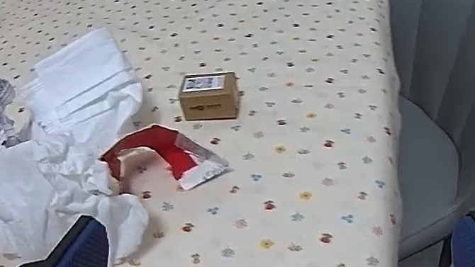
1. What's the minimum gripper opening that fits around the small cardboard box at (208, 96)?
About 51 millimetres
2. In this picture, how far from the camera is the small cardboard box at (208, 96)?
About 358 millimetres
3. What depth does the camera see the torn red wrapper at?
About 320 millimetres
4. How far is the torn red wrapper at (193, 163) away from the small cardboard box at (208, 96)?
About 63 millimetres
